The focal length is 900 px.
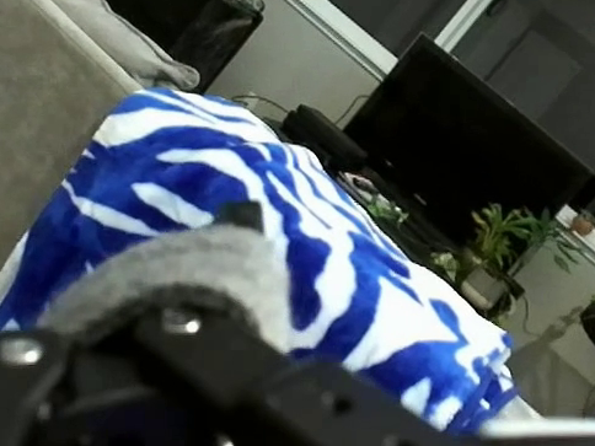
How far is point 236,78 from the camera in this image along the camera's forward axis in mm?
4537

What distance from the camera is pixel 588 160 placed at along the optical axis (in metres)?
4.165

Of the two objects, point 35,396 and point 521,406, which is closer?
point 35,396

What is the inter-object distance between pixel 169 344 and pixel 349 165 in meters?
3.756

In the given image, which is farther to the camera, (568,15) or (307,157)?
(568,15)

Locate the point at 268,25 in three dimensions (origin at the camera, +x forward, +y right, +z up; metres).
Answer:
(4.497, -0.145, 1.002)

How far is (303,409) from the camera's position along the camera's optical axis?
92 mm

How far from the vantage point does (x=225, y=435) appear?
0.101m

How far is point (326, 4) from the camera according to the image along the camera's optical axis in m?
4.485

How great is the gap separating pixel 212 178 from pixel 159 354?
3.367 ft

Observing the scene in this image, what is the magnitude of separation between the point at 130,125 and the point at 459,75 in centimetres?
288.5

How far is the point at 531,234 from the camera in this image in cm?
365.2

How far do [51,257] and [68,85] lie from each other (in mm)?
250

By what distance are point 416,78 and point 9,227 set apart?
9.326 feet

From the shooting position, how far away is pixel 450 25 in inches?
169.69

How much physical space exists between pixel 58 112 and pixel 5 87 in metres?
0.105

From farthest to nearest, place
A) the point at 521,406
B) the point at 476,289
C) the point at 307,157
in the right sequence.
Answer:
the point at 476,289
the point at 307,157
the point at 521,406

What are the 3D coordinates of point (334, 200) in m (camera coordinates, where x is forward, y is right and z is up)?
(1.222, 0.052, 0.031)

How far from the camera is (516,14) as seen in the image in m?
4.283

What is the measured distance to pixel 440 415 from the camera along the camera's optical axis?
1031 mm

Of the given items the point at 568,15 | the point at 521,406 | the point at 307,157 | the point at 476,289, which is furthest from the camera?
the point at 568,15

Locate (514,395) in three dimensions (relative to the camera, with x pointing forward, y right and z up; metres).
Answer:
(1.165, 0.279, -0.219)

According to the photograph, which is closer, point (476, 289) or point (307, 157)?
point (307, 157)
